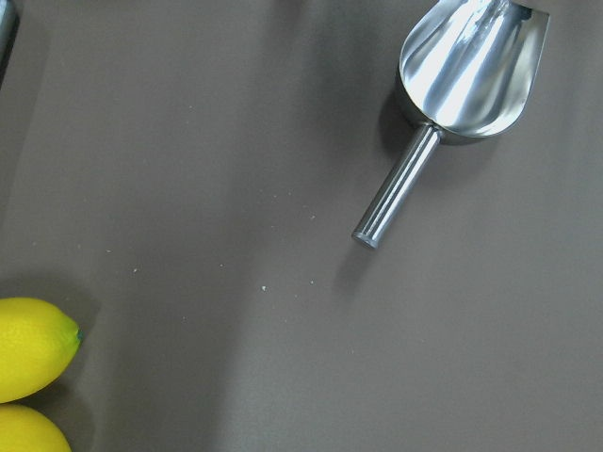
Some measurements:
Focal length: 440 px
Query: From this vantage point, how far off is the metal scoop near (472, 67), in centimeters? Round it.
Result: around 32 centimeters
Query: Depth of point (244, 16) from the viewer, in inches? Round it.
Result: around 14 inches
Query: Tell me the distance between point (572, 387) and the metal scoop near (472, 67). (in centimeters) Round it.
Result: around 26 centimeters
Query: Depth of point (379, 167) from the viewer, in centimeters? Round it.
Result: around 34 centimeters
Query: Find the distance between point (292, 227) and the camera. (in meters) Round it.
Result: around 0.34 meters
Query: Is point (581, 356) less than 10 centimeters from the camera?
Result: no
